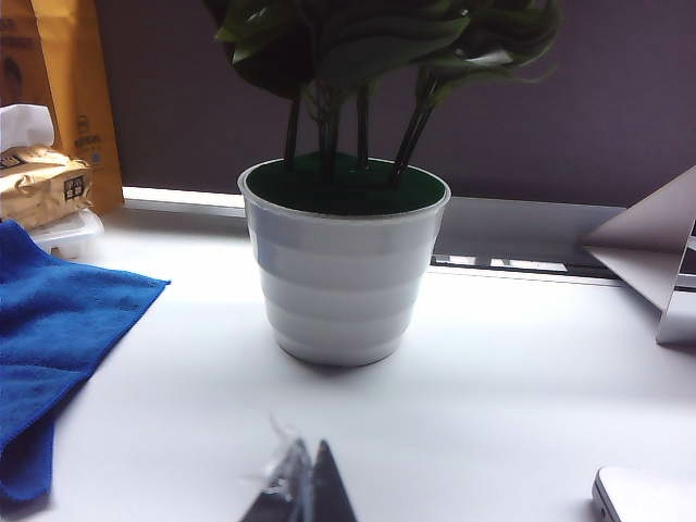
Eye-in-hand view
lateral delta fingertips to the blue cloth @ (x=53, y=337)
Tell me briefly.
About 9.0 inches to the left.

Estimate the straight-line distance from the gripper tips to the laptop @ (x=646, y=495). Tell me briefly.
About 10.0 inches from the laptop @ (x=646, y=495).

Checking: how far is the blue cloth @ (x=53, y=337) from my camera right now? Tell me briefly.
The depth is 15.2 inches.

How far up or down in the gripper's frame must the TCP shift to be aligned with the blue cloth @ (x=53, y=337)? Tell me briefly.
Move 6.3 inches down.

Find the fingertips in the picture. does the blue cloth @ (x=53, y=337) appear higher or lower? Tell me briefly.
The blue cloth @ (x=53, y=337) is higher in the picture.

